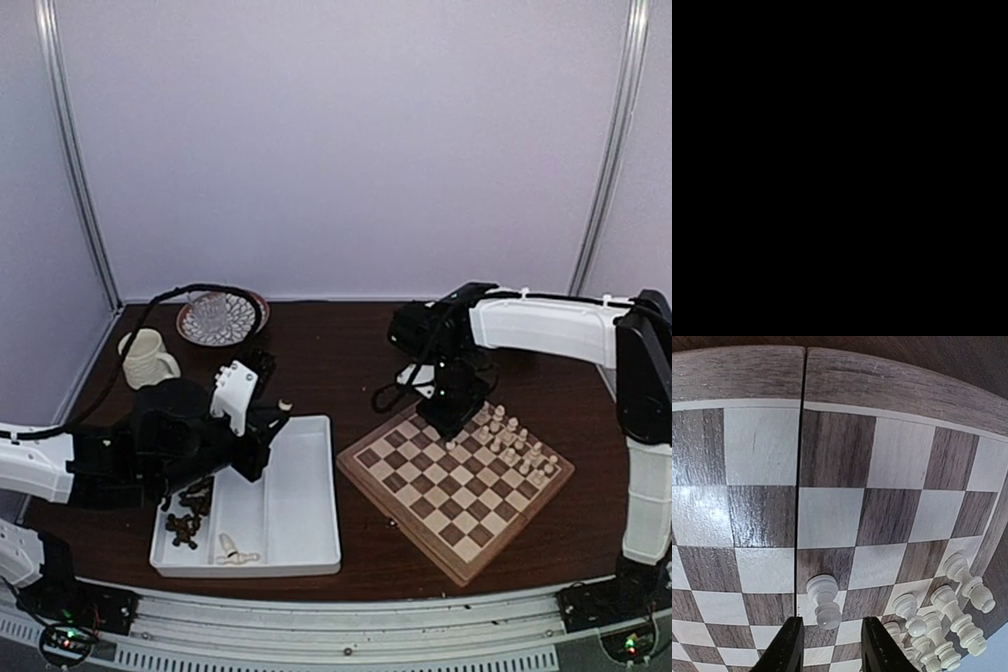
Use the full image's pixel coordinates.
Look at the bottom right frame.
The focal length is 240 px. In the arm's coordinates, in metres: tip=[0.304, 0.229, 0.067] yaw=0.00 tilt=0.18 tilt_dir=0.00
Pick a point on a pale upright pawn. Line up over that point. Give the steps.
Pale upright pawn: pixel (825, 601)
Spot straight below the gripper: (829, 618)
Offset right in the picture ≈ 0.000 m
Offset up in the picture ≈ -0.001 m
Picture right, in the arm's axes = (cos(yaw), sin(yaw)) = (cos(0.00), sin(0.00)) = (1.000, 0.000)
Picture up, in the arm's axes = (-sin(yaw), cos(yaw)) = (0.000, 1.000)
Move = offset right · picture right + offset up · picture up = 0.000 · (1.000, 0.000) + (-0.001) · (0.000, 1.000) = (0.000, -0.001) m
New position = tip + move = (0.304, 0.229) + (0.000, -0.001) = (0.304, 0.228) m
Length of the move = √(0.000² + (-0.001)²) = 0.001 m
Lined up before the move (within 0.02 m)? 0.001 < 0.02, so yes
